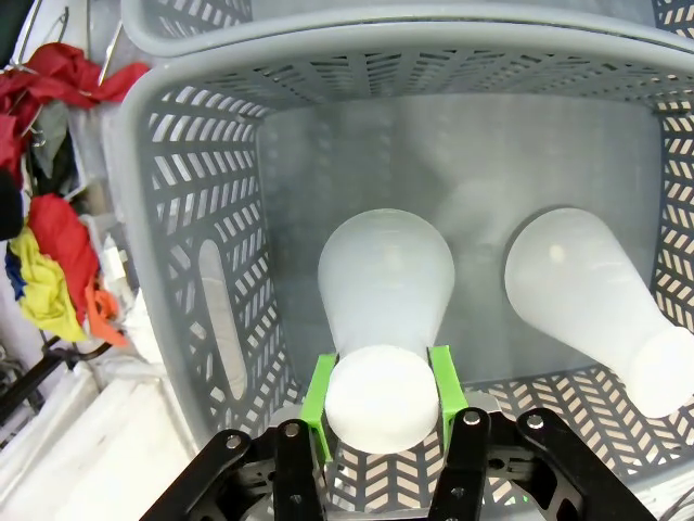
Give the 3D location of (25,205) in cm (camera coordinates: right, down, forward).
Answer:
(-108.0, -20.4, 97.8)

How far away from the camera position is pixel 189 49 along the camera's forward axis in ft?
0.341

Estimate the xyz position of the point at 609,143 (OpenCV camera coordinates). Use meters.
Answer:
(0.173, -0.082, 0.213)

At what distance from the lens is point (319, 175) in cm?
23.6

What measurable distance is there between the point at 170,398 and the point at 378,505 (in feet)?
4.833

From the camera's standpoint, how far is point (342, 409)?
4.54 inches

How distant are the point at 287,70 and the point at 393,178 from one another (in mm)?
120

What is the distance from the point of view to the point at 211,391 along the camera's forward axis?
0.164 meters

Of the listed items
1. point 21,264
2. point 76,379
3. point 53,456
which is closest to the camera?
point 53,456

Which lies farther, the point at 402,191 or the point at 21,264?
the point at 21,264

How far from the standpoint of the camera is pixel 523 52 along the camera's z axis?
0.109 m

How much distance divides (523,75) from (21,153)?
141.9 cm

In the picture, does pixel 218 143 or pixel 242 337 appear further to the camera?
pixel 242 337

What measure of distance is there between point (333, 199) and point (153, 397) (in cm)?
144.7

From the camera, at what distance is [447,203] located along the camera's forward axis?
235 mm

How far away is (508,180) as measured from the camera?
0.746 feet

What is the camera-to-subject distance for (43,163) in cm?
96.2

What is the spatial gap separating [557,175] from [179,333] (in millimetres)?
231

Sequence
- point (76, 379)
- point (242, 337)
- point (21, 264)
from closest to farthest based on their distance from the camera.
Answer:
point (242, 337)
point (21, 264)
point (76, 379)

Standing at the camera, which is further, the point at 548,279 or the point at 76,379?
the point at 76,379

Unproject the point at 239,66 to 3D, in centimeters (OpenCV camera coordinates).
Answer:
(-3.5, -6.4, 11.1)

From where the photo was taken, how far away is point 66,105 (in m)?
0.938

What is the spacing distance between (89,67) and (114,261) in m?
0.655
